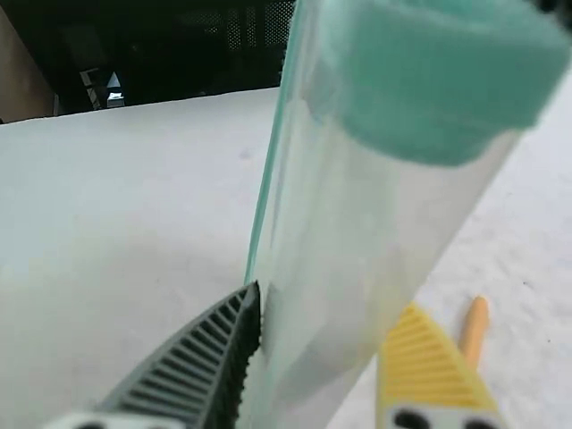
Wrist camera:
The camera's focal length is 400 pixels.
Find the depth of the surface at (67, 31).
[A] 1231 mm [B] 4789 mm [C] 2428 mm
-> A
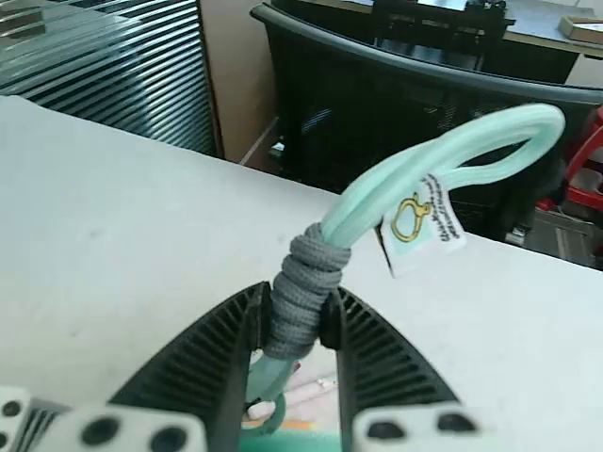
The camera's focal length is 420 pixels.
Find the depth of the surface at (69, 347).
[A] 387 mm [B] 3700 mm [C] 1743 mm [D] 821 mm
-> A
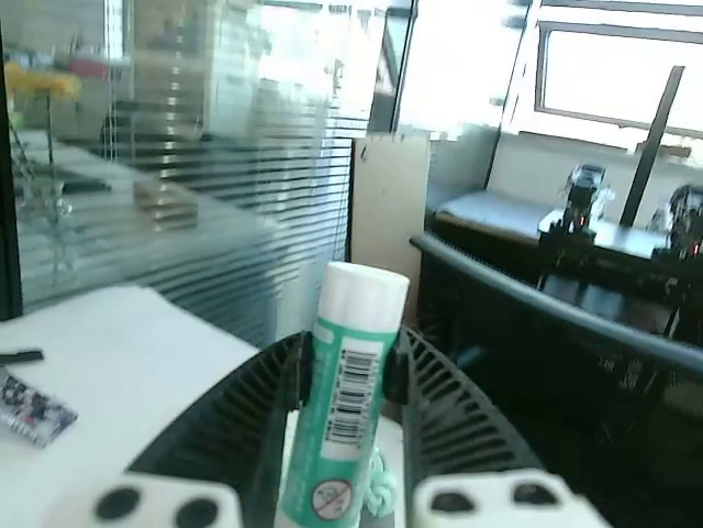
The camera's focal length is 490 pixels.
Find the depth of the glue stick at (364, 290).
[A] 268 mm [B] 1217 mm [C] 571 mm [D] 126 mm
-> D
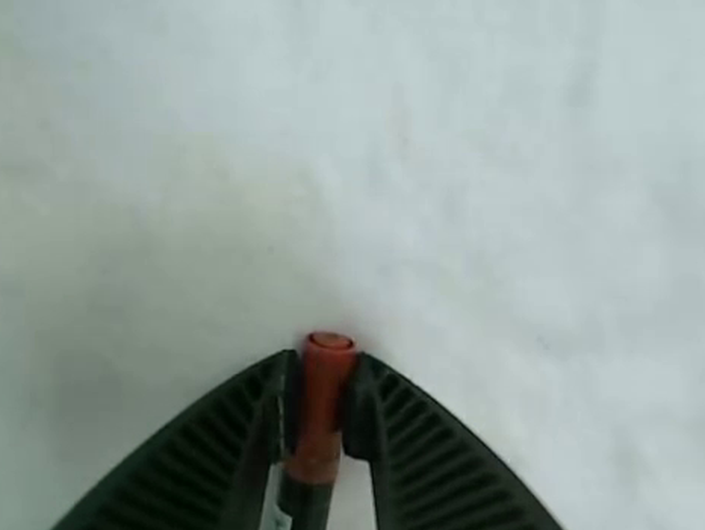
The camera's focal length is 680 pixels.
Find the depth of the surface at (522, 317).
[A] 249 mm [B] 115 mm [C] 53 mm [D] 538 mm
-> B
